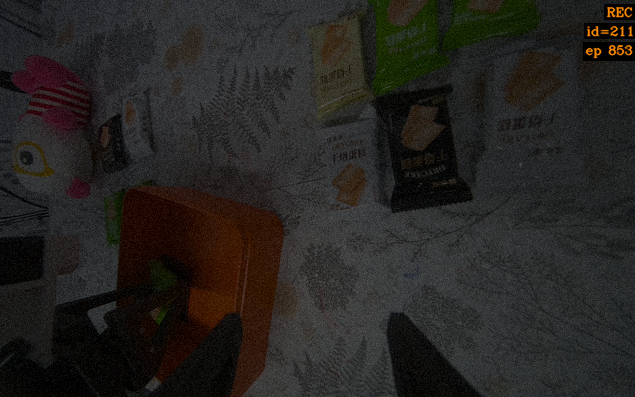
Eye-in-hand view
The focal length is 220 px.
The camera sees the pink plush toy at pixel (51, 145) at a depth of 33.8 centimetres.
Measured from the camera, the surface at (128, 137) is 32.5 centimetres away.
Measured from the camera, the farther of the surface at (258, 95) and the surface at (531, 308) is the surface at (258, 95).
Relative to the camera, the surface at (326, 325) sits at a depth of 21.8 centimetres.
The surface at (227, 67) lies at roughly 26.3 centimetres from the camera.
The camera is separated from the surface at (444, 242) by 17.4 centimetres.
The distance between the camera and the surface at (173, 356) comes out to 26.5 centimetres.
